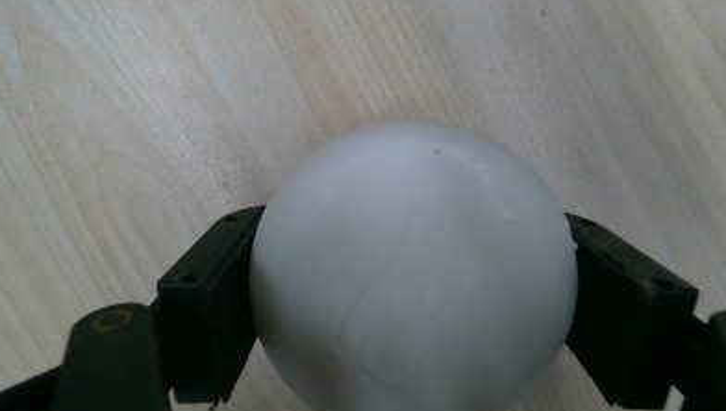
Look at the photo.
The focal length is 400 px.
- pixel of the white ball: x=415, y=278
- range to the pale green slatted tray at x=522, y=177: pale green slatted tray not visible
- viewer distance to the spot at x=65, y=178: 0.11 m
